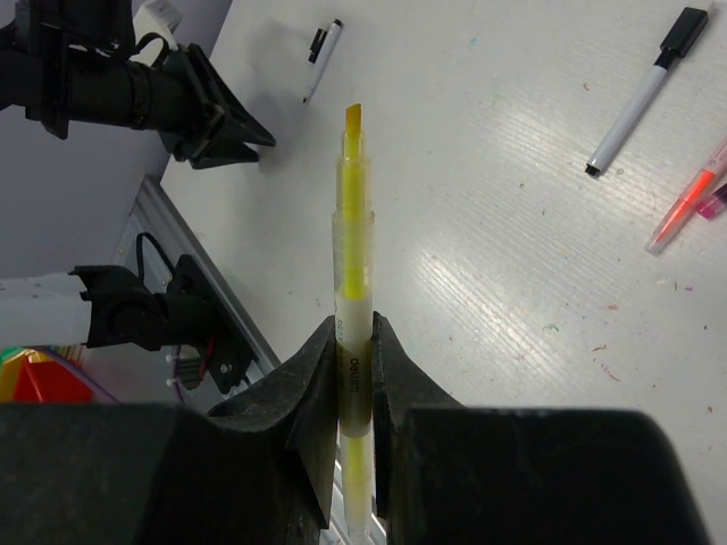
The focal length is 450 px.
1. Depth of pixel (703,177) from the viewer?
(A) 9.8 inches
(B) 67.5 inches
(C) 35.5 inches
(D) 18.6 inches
A
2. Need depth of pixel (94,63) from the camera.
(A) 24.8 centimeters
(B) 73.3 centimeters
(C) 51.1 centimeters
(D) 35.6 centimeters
D
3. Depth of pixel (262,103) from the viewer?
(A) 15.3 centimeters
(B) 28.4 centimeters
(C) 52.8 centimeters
C
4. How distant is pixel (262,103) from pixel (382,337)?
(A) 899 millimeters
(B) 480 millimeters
B
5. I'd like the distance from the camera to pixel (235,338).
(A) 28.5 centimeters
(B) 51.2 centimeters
B
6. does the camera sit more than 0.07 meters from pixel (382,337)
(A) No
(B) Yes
B
